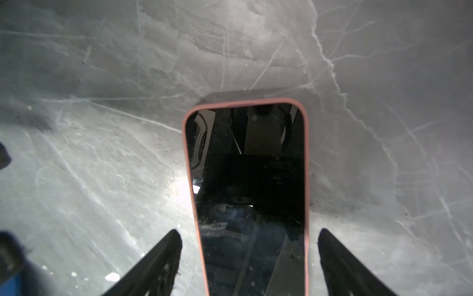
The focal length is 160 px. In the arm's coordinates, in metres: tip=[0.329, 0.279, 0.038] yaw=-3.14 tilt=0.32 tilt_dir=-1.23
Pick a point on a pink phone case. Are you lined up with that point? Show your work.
Pink phone case: pixel (245, 102)
Going straight down, the gripper lands at: (248, 217)
Gap right in the image ≈ -0.002 m
Gap up in the image ≈ 0.072 m
Image right, in the arm's axes = (cos(yaw), sin(yaw)) = (cos(-3.14), sin(-3.14)) = (-1.000, -0.002)
Image up, in the arm's axes = (-sin(yaw), cos(yaw)) = (0.002, -1.000)
Move = gap right × image right + gap up × image up = -0.002 × (-1.000, -0.002) + 0.072 × (0.002, -1.000) = (0.002, -0.072) m
New position = tip + move = (0.329, 0.279) + (0.002, -0.072) = (0.331, 0.207) m
Length of the move = √(0.002² + (-0.072)²) = 0.072 m
Lined up (within 0.02 m)? 0.072 ≥ 0.02, so no
